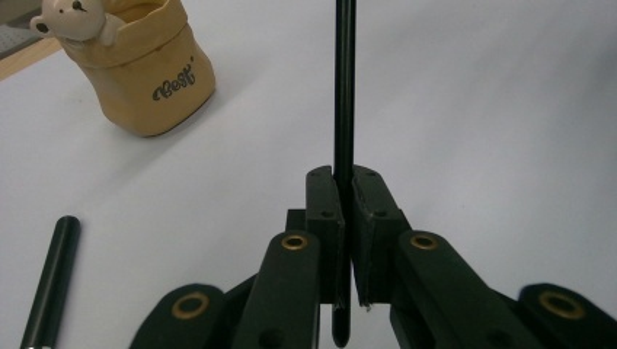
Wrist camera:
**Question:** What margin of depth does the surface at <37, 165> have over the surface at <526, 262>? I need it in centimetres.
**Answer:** 7.6

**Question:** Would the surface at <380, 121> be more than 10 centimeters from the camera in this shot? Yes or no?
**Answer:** Yes

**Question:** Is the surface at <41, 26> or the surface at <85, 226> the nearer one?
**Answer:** surface at <41, 26>

